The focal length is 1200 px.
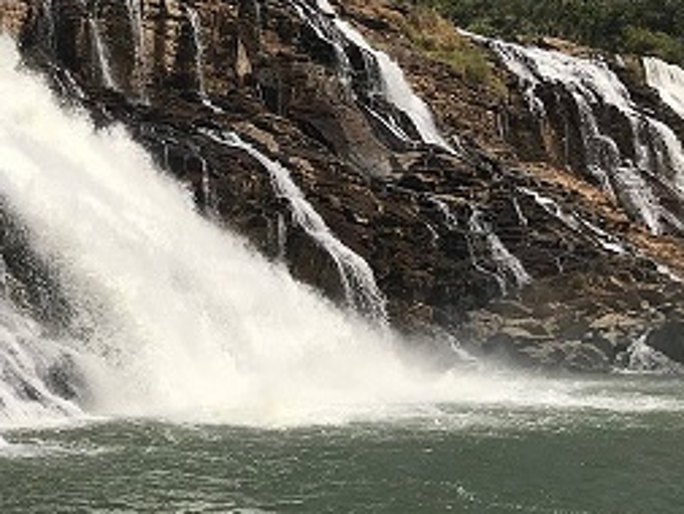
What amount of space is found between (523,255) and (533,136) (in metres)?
11.6

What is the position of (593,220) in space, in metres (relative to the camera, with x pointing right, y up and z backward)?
(7.59, 1.06, -37.49)

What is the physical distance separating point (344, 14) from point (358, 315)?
18.3m

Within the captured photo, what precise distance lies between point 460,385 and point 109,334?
29.3 feet

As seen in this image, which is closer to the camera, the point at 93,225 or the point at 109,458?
the point at 109,458

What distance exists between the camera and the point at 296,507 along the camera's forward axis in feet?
41.9

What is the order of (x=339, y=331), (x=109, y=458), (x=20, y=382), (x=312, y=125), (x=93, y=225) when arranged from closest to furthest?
1. (x=109, y=458)
2. (x=20, y=382)
3. (x=93, y=225)
4. (x=339, y=331)
5. (x=312, y=125)

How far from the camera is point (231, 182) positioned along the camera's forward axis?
99.6 feet

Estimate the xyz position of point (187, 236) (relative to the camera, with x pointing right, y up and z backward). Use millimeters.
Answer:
(-3641, 471, -28290)

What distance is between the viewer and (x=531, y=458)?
53.5ft

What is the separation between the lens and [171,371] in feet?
75.9

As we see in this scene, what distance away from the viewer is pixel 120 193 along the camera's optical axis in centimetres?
2821

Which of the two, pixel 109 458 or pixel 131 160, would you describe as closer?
pixel 109 458

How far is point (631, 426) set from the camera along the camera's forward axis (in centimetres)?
1979

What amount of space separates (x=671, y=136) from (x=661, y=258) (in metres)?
11.4

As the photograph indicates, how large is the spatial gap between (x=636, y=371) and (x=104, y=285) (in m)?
15.1

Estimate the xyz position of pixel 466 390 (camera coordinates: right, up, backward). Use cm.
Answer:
(271, -295, -2650)

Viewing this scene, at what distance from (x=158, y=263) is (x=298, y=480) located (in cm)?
1205

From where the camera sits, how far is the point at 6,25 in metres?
32.8

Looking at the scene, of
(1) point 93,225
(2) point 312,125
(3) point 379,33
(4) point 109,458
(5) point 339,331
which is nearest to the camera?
(4) point 109,458

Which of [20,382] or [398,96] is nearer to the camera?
[20,382]

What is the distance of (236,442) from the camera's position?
17.2 meters

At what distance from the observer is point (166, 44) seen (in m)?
36.1
